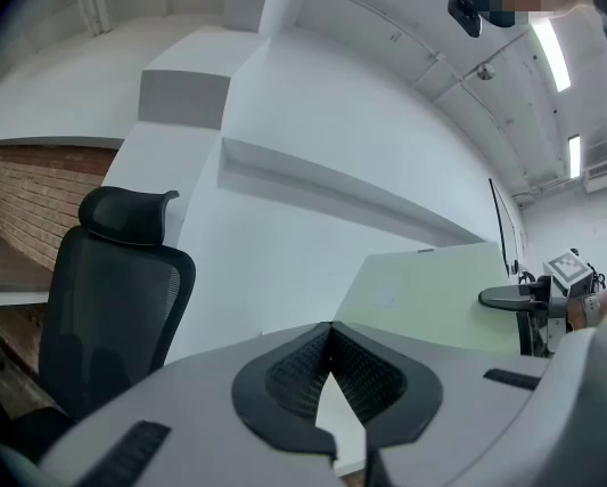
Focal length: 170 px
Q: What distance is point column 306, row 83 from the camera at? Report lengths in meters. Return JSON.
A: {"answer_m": 0.796}
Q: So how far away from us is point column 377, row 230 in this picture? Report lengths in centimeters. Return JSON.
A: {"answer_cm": 91.9}
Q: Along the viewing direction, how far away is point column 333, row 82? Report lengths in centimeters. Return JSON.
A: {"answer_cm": 86.6}
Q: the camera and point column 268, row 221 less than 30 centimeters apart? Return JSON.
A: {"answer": false}
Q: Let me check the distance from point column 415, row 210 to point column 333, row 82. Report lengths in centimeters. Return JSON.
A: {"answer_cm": 101.2}
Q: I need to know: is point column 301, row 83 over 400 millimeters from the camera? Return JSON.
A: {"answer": true}
